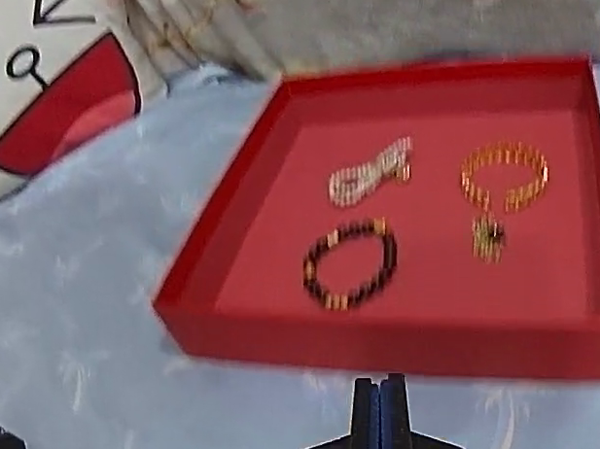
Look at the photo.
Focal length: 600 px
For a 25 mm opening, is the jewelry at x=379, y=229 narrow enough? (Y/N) N
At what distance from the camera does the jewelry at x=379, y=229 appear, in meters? Depth: 0.382 m.
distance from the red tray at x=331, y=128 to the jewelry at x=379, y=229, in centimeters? Best guess: 13.9 cm.
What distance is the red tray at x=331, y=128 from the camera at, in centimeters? Estimated at 48.3 cm.
